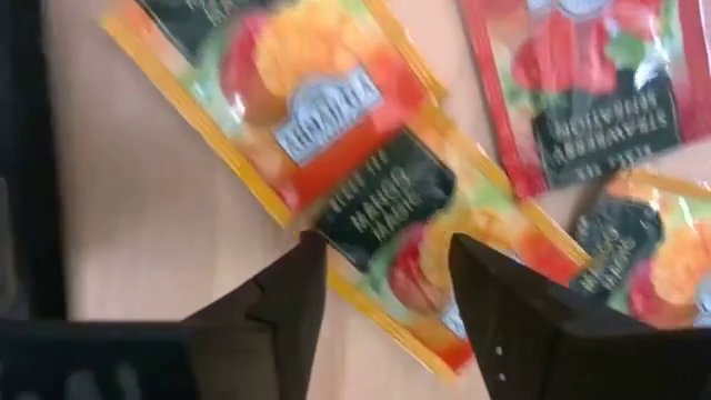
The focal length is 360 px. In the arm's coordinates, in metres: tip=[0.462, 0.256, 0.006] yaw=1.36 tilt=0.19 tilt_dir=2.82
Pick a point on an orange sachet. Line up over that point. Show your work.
Orange sachet: pixel (422, 240)
Where the gripper would land: (386, 255)
Gap right in the picture ≈ 0.011 m
Gap up in the picture ≈ 0.004 m
Picture right, in the arm's axes = (cos(yaw), sin(yaw)) = (cos(1.36), sin(1.36)) = (0.209, 0.978)
Picture up, in the arm's axes = (-sin(yaw), cos(yaw)) = (-0.978, 0.209)
Move = gap right × picture right + gap up × picture up = 0.011 × (0.209, 0.978) + 0.004 × (-0.978, 0.209) = (-0.002, 0.012) m
Goal = tip + move = (0.462, 0.256) + (-0.002, 0.012) = (0.460, 0.268) m
Length of the move = √((-0.002)² + 0.012²) = 0.012 m
Lined up before the move (within 0.02 m)? 0.012 < 0.02, so yes
